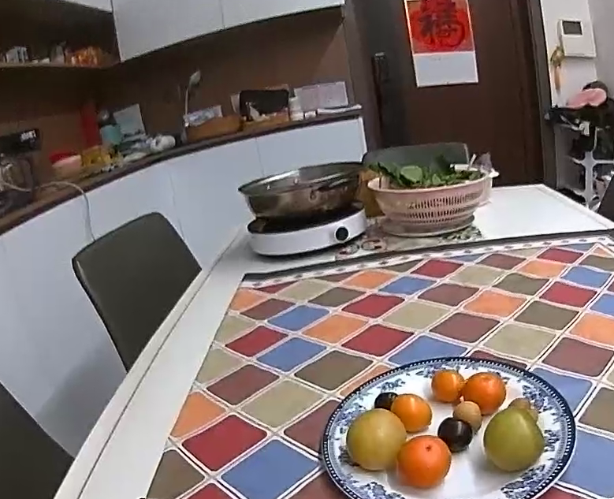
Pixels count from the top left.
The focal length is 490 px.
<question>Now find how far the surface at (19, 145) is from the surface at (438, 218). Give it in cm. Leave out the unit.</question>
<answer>158.8</answer>
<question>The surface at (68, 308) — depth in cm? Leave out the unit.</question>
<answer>124.5</answer>
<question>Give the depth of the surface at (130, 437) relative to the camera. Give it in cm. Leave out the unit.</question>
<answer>48.6</answer>
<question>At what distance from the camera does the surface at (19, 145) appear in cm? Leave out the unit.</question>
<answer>162.5</answer>
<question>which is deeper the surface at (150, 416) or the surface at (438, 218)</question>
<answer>surface at (438, 218)</answer>
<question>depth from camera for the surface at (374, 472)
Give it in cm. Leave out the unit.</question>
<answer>34.9</answer>
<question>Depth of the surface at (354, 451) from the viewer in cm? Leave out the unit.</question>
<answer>34.9</answer>
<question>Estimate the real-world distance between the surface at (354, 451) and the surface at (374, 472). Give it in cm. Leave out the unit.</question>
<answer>2.6</answer>
